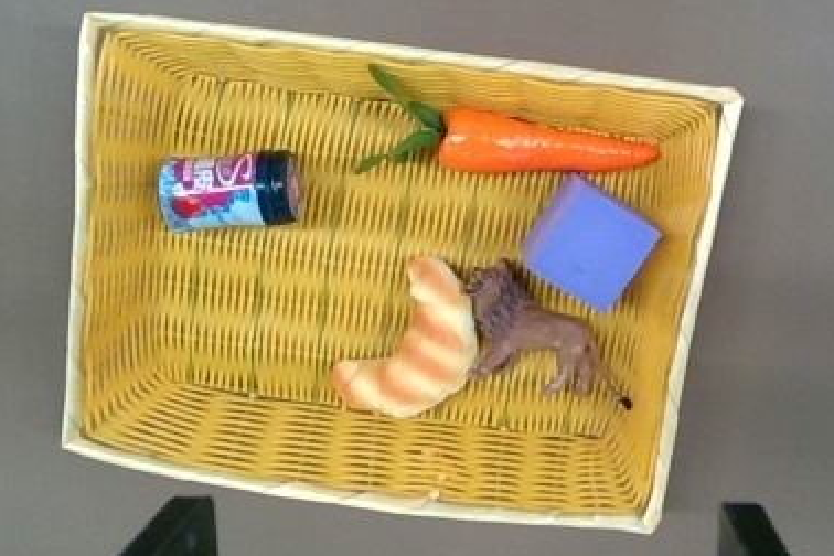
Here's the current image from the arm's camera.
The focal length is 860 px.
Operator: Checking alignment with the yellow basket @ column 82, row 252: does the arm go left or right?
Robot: Left
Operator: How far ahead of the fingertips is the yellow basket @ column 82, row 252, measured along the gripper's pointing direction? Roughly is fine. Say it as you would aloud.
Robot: Three hundred fifty-nine millimetres
